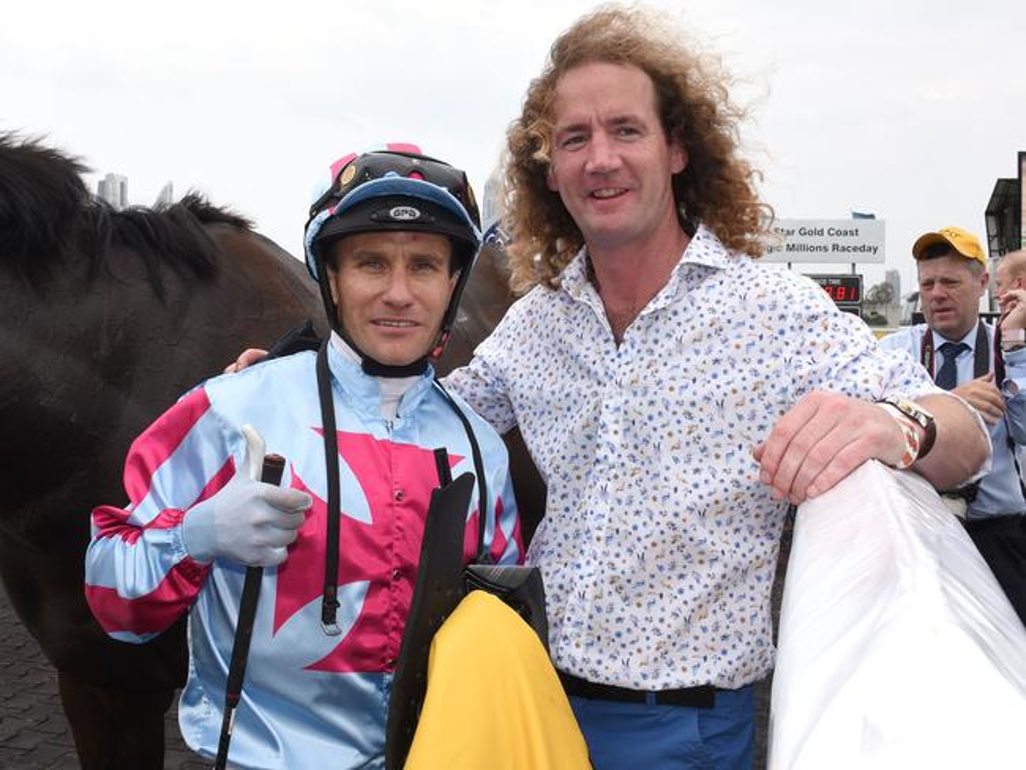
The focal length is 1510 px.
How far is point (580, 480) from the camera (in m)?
2.064
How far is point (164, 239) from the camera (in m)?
2.647
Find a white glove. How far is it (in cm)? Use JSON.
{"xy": [247, 516], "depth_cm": 164.0}
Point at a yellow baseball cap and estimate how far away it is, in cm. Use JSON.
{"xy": [954, 242], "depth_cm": 419.8}
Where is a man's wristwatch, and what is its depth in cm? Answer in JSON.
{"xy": [909, 429], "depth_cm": 164.5}
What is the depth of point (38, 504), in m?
2.461
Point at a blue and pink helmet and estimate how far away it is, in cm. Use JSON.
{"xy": [395, 209], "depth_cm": 186.8}
